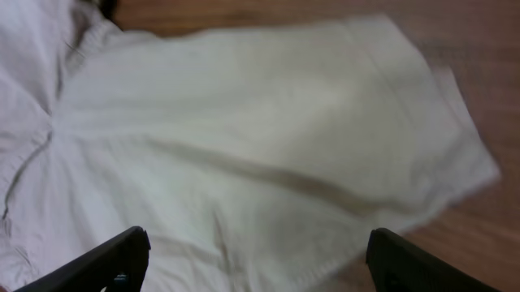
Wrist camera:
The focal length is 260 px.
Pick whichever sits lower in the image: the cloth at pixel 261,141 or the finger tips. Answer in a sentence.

In the image, the finger tips appear lower than the cloth at pixel 261,141.

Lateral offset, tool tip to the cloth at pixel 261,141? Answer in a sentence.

Lining my fingers up with the cloth at pixel 261,141 takes a sideways move of 0.002 meters to the right.

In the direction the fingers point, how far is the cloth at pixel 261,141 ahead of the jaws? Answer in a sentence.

Only counting the approach direction, the cloth at pixel 261,141 is forward of the fingertip plane by 0.147 meters.

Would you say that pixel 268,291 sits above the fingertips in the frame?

No.

